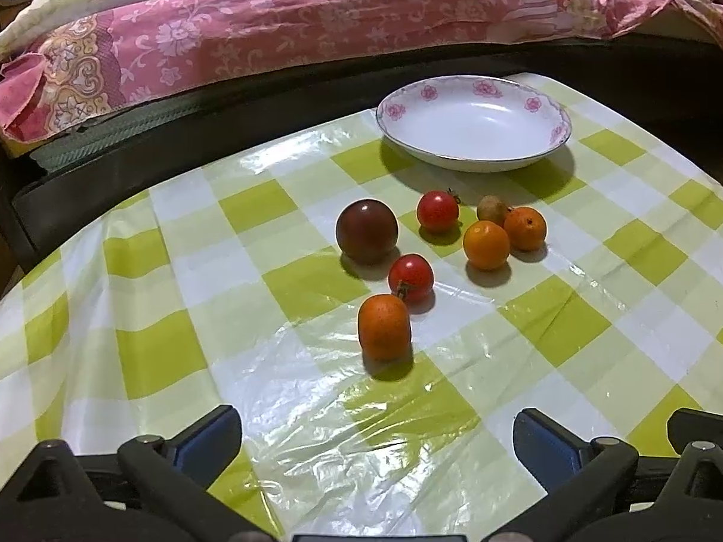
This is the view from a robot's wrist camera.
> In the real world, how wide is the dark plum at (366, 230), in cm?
about 4.3cm
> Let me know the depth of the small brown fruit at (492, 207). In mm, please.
about 312mm
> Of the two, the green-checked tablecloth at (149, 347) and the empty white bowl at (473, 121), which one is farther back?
the empty white bowl
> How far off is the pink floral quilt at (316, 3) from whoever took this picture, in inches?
about 14.7in
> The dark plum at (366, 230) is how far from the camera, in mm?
about 288mm
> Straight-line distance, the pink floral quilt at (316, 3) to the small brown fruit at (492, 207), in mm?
about 287mm
